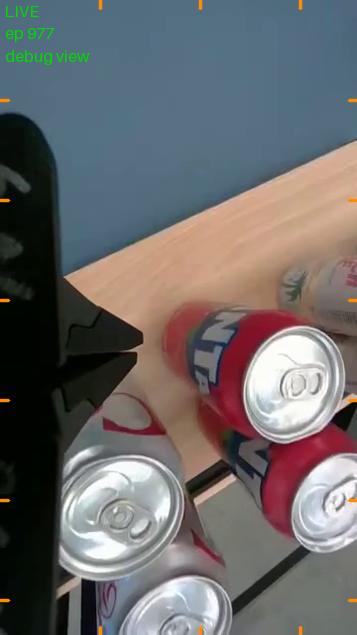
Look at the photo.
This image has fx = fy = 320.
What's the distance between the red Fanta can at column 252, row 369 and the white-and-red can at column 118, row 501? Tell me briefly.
It comes to 8 cm.

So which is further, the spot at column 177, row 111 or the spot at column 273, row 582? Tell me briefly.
It's the spot at column 273, row 582.

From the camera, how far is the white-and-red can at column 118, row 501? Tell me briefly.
Close to 12 cm.

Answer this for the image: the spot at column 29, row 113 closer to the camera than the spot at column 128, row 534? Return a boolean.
false

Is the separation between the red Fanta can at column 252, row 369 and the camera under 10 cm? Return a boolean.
false

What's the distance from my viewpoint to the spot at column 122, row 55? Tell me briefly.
I'd estimate 26 cm.

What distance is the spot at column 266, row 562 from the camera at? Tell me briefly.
It's about 139 cm away.

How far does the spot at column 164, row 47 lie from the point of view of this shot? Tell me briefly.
I'd estimate 27 cm.

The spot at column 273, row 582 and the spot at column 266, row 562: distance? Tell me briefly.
12 cm or so.

